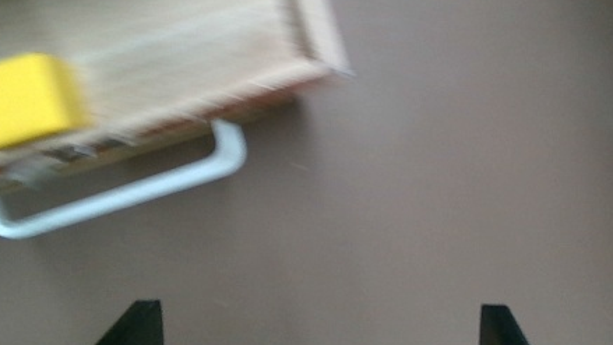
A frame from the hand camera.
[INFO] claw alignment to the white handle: left by 0.08 m / up by 0.01 m
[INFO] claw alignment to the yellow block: left by 0.19 m / up by 0.06 m
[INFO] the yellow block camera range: 0.31 m
